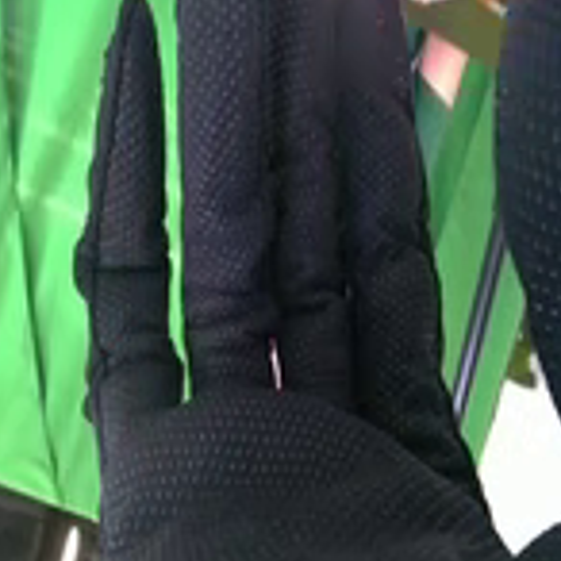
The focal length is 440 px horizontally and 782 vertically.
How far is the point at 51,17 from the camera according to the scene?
1.081 m

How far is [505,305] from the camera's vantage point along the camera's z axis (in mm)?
1467

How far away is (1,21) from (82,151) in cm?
27.1

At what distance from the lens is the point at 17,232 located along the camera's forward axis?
118.5 cm

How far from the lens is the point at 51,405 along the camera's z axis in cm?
133.8

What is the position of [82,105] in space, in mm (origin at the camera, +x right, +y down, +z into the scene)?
(-527, -261, 1121)

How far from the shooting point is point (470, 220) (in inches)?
54.89

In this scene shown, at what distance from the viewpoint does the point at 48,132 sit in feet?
3.715

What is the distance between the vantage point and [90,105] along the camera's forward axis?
111.9cm

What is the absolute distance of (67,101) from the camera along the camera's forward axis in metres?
1.118

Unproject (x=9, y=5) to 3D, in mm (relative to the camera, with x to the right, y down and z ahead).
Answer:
(-702, -400, 1075)

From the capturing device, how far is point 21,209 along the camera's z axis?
1.171 m

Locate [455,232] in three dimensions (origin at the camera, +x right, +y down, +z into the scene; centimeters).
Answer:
(54.7, -8.5, 139.2)
